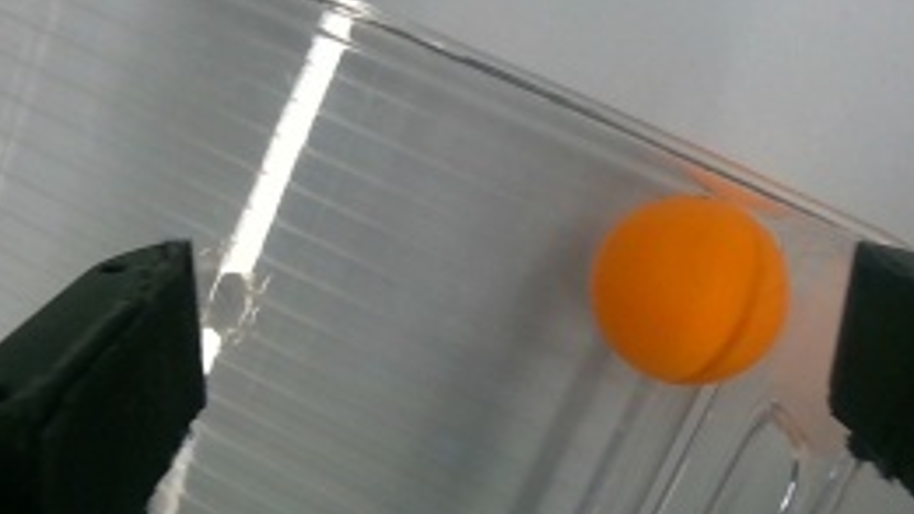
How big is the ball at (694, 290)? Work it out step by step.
Actual size ≈ 3.9 cm
Endpoints: (593, 290), (789, 290)
Size in the image = 789 − 593 = 196 px
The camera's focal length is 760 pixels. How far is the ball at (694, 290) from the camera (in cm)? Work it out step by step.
Depth = focal length × actual size / size in the image = 760 × 3.9 / 196 = 15.1 cm
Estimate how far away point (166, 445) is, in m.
0.084
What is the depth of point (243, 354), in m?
0.216
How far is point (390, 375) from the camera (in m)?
0.209
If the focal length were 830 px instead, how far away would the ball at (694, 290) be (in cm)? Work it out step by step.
Depth = focal length × actual size / size in the image = 830 × 3.9 / 196 = 16.5 cm
